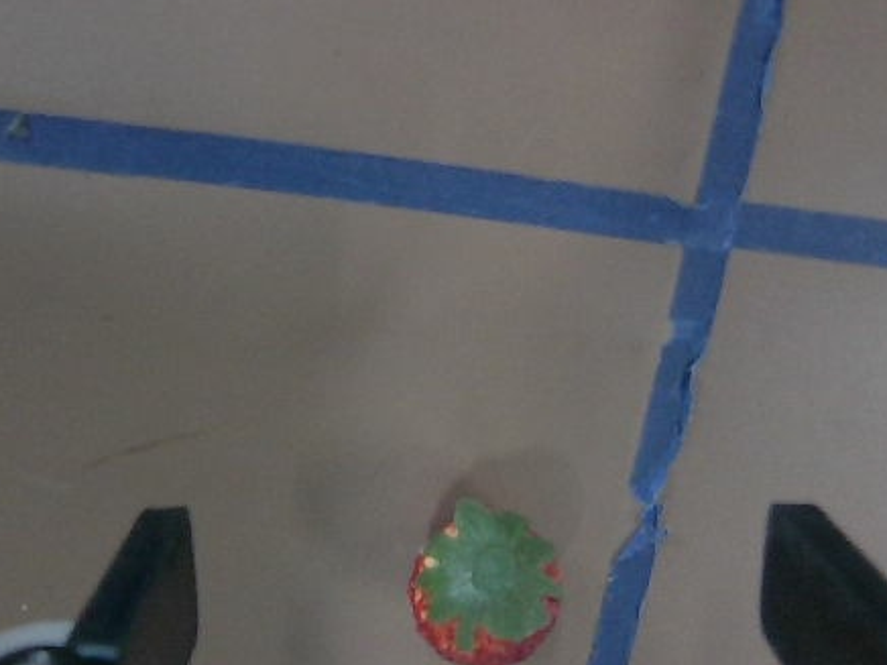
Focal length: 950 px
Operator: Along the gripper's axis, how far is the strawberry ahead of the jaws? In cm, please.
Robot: 2.0 cm
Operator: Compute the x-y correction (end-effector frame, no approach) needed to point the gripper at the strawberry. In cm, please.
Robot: Right: 0.3 cm; down: 2.0 cm
